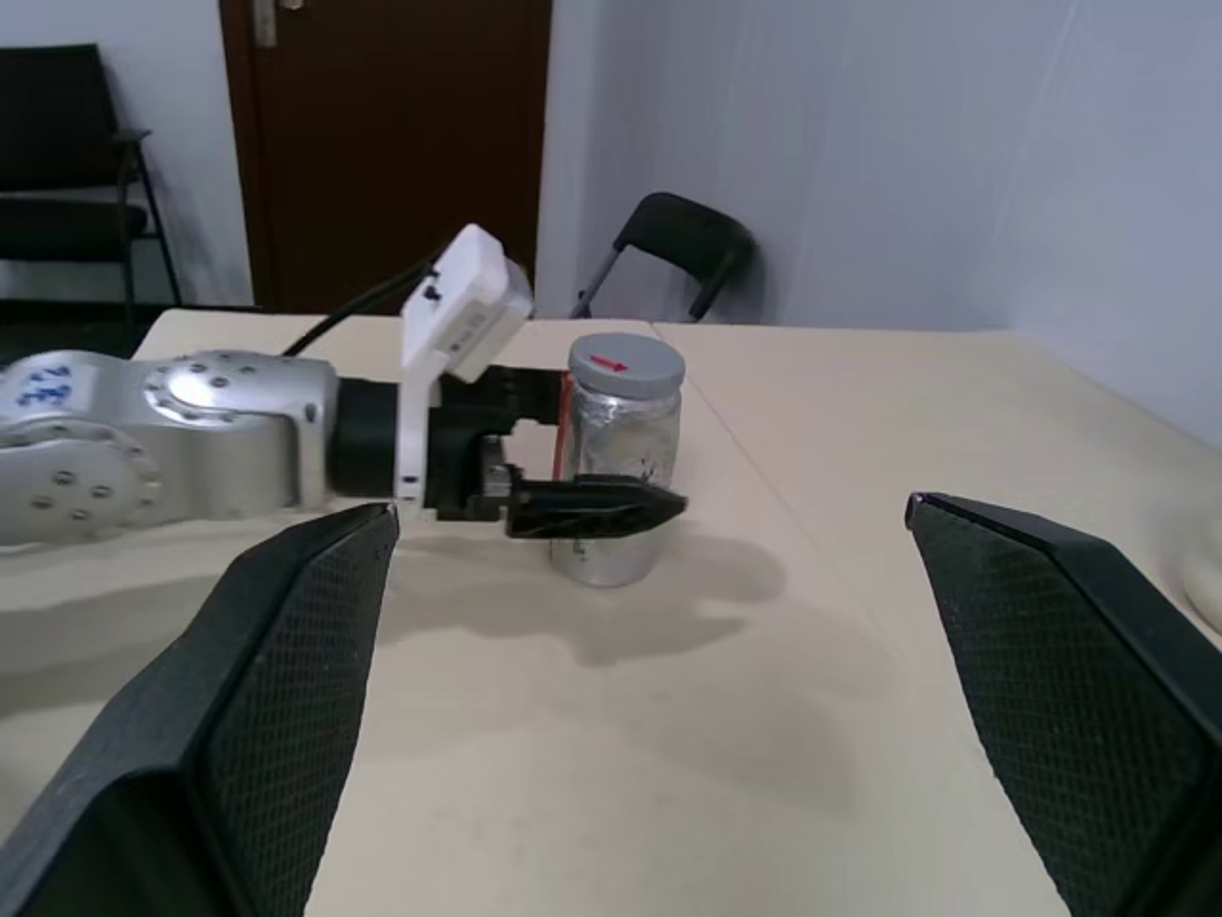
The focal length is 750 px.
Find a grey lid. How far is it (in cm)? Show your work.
Location: (638, 367)
Endpoints: (569, 357), (684, 374)
Size in pixels = √((684 - 569)² + (374 - 357)²) = 116 px
Actual size ≈ 4.7 cm
Depth = focal length × actual size / size in pixels = 750 × 4.7 / 116 = 30.4 cm
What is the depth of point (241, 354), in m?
0.269
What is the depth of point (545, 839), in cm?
23.3
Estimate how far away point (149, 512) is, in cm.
25.5
